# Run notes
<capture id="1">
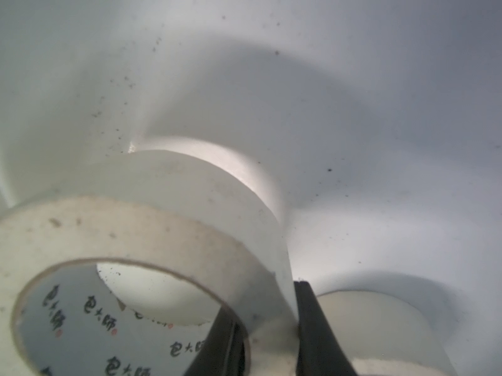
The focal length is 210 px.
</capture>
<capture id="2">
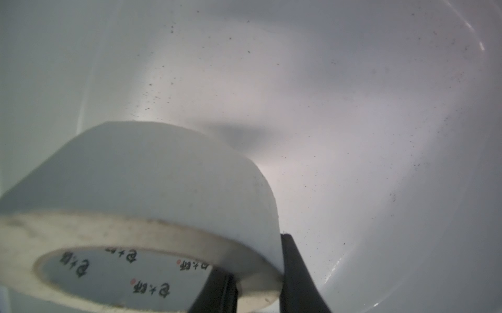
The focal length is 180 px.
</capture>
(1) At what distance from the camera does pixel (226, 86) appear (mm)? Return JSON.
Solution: {"estimate_mm": 164}
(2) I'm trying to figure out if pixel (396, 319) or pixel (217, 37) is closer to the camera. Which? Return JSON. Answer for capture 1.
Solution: {"estimate": "pixel (217, 37)"}
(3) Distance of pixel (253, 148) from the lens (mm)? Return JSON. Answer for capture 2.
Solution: {"estimate_mm": 181}
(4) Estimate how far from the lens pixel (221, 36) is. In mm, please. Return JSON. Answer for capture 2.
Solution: {"estimate_mm": 152}
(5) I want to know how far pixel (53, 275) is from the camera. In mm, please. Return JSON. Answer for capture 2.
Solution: {"estimate_mm": 77}
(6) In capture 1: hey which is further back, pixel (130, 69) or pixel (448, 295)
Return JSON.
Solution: {"estimate": "pixel (448, 295)"}
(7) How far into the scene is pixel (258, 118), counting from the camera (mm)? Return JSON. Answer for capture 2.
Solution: {"estimate_mm": 172}
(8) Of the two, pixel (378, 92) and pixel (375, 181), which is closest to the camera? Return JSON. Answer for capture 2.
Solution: {"estimate": "pixel (378, 92)"}
